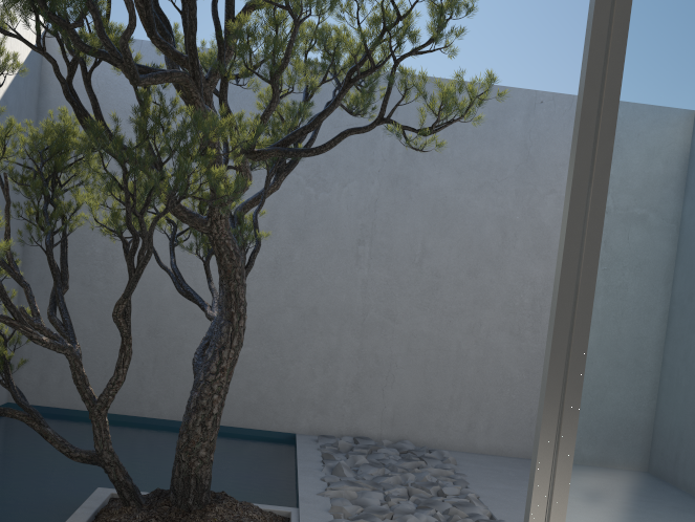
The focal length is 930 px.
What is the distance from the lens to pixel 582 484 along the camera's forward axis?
3.49ft

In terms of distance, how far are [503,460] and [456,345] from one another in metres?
0.92

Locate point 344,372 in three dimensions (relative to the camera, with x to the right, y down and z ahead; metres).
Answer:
(-0.02, 0.84, 6.91)

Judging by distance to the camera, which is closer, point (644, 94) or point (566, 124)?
point (644, 94)

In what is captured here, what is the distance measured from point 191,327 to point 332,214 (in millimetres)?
1346

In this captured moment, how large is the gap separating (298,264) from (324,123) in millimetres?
1062

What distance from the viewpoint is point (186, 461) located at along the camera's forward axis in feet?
12.6

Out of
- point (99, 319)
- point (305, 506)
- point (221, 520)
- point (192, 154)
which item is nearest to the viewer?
point (192, 154)

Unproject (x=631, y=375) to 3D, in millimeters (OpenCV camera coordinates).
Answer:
(328, 133, 1071)

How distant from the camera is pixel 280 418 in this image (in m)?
6.87

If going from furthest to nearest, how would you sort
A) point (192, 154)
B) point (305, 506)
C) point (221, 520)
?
point (305, 506)
point (221, 520)
point (192, 154)

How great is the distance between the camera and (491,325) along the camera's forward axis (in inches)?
275

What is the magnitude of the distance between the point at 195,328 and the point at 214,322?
2.79 metres

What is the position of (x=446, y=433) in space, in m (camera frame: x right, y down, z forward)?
(0.74, 1.30, 6.94)

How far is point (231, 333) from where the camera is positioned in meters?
3.94

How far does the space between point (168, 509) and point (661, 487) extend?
310 cm

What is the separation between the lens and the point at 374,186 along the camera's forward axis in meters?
6.96

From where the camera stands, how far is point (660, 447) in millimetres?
1070

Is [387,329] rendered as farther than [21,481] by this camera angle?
Yes

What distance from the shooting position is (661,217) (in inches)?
42.5

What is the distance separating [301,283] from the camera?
6903 mm

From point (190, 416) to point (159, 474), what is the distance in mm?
1478

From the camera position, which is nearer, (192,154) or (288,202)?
(192,154)
